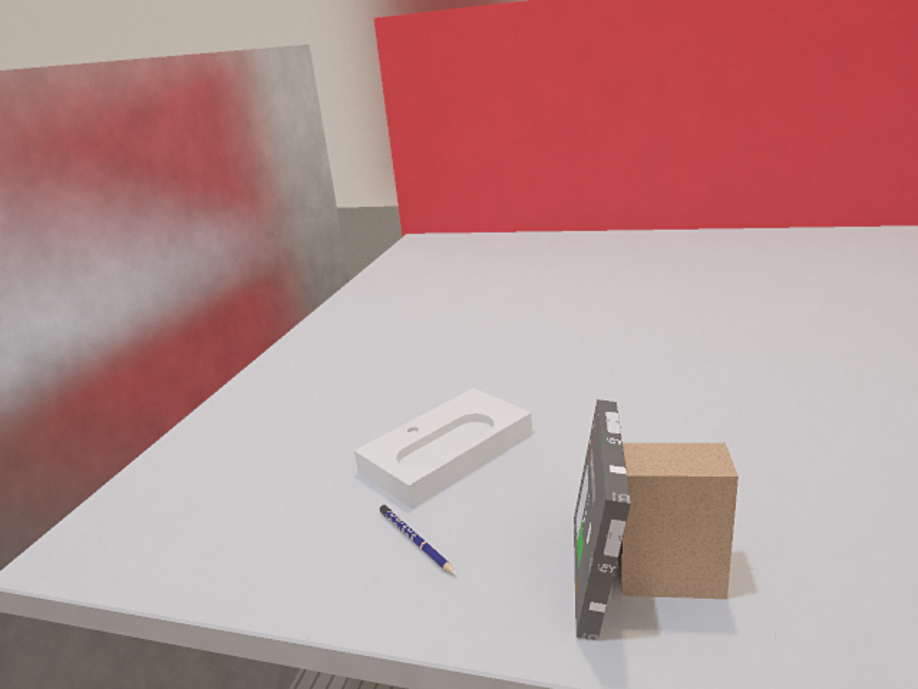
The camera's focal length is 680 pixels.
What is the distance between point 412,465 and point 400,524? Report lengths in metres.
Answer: 0.08
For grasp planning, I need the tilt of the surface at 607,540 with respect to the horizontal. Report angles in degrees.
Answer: 90
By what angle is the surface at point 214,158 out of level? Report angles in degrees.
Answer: 90
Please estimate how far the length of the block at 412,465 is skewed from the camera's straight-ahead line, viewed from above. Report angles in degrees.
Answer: 50
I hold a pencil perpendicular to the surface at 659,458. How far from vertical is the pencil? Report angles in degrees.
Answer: 0
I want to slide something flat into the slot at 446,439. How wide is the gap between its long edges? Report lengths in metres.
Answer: 0.04
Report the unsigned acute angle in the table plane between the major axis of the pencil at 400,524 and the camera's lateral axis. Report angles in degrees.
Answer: 53
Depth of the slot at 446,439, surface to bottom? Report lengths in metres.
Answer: 0.01
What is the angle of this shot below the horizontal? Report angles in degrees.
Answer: 24
